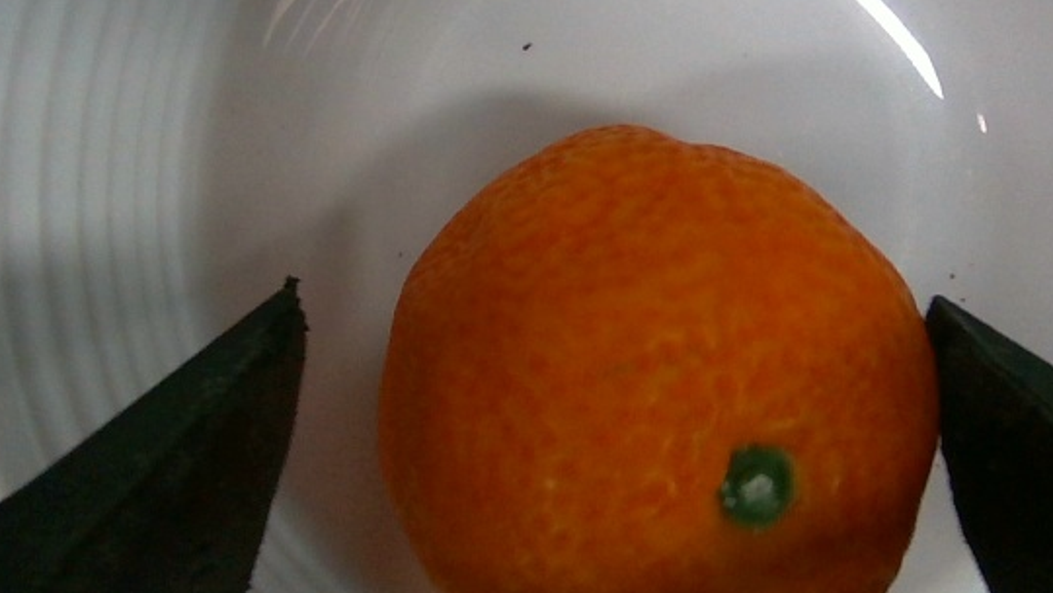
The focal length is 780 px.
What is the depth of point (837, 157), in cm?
15.3
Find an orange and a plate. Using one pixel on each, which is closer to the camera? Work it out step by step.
Orange: pixel (663, 377), depth ~ 7.7 cm
Plate: pixel (166, 53), depth ~ 10.6 cm
Depths: 7.7 < 10.6
Answer: orange
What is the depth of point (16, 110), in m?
0.10
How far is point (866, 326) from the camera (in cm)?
8.4
